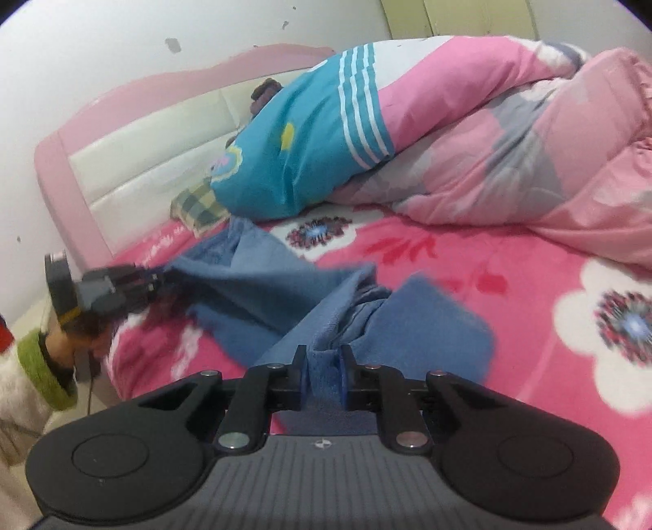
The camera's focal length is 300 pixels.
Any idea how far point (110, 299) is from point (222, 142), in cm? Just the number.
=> 92.8
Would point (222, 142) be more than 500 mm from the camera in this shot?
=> Yes
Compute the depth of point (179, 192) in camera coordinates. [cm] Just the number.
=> 97.1
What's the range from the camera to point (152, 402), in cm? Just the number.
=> 6.8
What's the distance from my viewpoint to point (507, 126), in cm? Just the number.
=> 37.0
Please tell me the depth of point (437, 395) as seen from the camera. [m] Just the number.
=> 0.075
